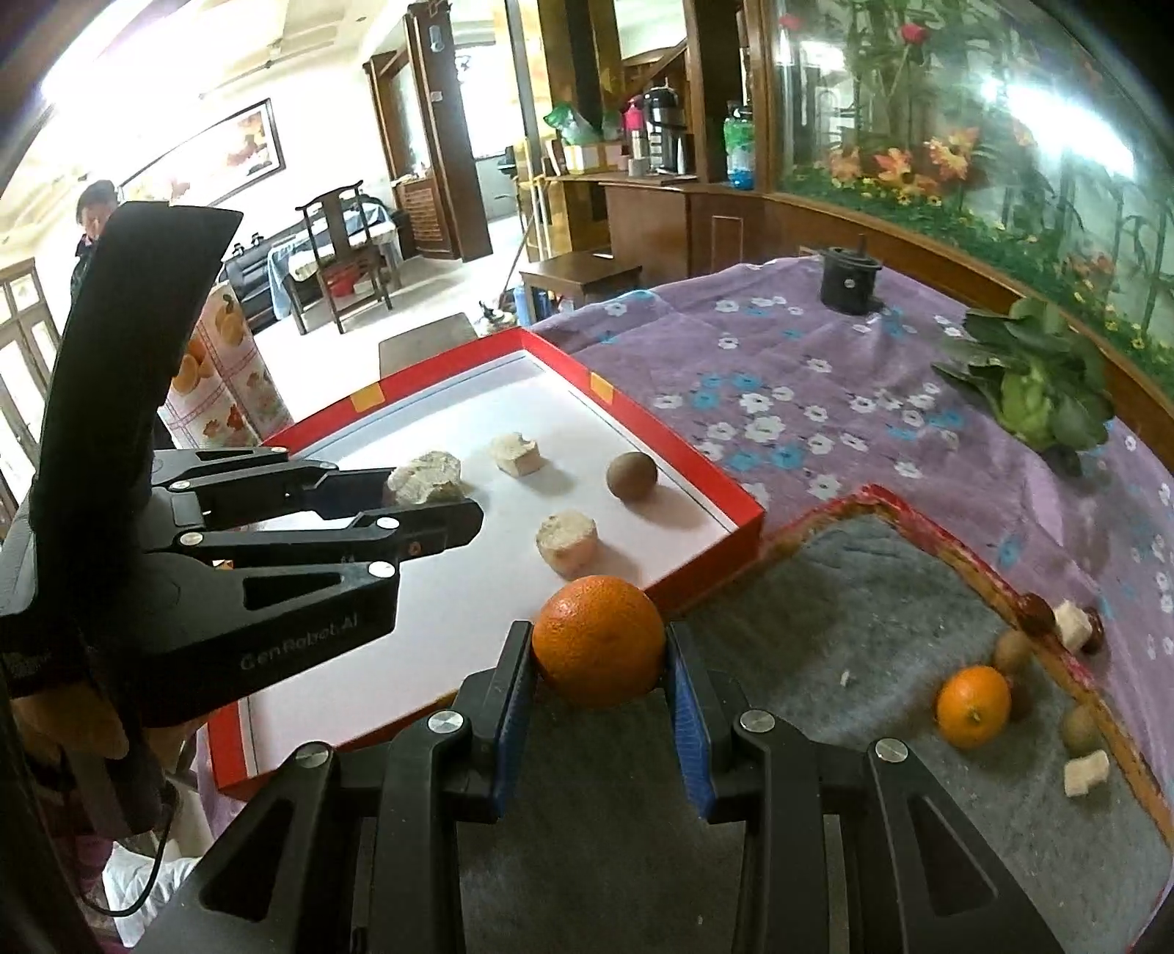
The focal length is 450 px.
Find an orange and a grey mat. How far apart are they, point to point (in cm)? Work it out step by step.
Orange: pixel (599, 639), depth ≈ 10.0 cm
Grey mat: pixel (844, 588), depth ≈ 18.0 cm
Difference in the image plane ≈ 11.3 cm
Depth difference = 18.0 − 10.0 = 8.0 cm
Distance = √(difference in the image plane² + depth difference²) = √(11.3² + 8.0²) = 13.8 cm
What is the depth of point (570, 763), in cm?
14.6
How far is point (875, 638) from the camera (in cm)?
16.3
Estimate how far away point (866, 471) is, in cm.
23.1
